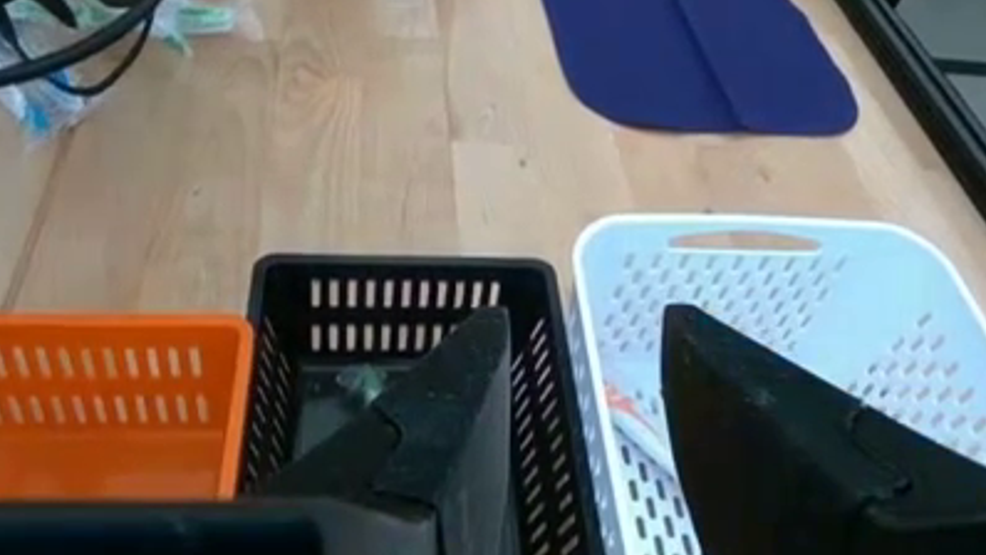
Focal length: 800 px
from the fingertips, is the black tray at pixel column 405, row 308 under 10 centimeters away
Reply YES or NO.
NO
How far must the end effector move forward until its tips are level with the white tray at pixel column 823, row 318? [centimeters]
20.2 centimeters more.
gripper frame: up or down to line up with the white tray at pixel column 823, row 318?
Go down.
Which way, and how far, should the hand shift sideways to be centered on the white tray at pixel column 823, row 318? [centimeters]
Probably 12.4 centimeters right.
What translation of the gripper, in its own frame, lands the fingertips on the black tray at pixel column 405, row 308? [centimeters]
It's 4.9 centimeters left, 9.3 centimeters down and 18.0 centimeters forward in the gripper's frame.
